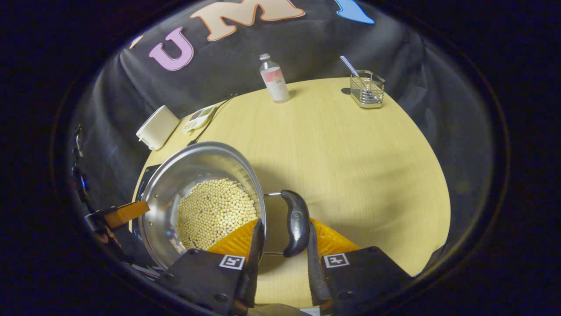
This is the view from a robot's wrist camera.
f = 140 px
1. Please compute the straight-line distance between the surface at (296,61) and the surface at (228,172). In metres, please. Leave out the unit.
0.524
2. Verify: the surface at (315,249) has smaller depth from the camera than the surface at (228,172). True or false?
true
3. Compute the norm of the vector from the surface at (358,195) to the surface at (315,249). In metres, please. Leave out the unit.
0.167
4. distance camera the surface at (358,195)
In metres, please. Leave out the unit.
0.210
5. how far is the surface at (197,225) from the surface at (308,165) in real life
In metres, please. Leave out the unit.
0.247
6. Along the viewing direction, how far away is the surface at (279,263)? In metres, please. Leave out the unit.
0.173
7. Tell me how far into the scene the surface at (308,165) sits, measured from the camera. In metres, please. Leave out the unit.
0.272
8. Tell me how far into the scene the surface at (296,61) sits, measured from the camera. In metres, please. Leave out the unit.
0.417
